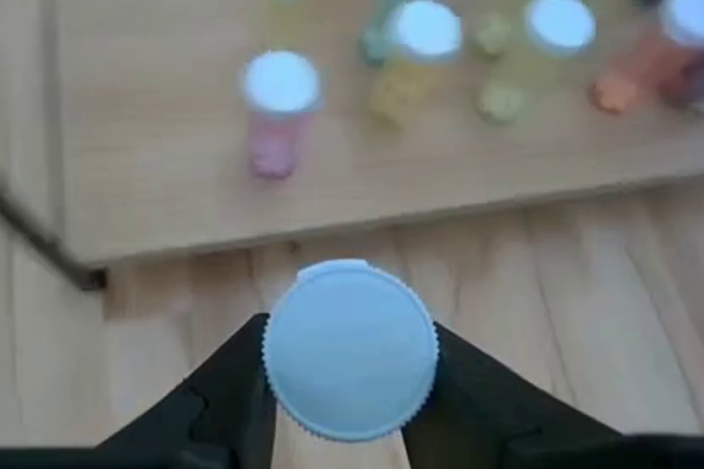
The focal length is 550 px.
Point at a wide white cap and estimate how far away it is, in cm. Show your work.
Position in the image: (351, 347)
Endpoints: (280, 301), (422, 405)
Size in the image = √((422 − 280)² + (405 − 301)²) = 176 px
Real size ≈ 2.6 cm
Distance = focal length × real size ÷ size in the image = 550 × 2.6 ÷ 176 = 8.1 cm
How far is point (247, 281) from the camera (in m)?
0.286
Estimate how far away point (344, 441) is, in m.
0.082
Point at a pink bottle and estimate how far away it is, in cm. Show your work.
Position in the image: (280, 82)
Endpoints: (249, 115), (310, 115)
Size in the image = 310 − 249 = 61 px
Real size ≈ 2.3 cm
Distance = focal length × real size ÷ size in the image = 550 × 2.3 ÷ 61 = 20.7 cm
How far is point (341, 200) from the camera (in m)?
0.256
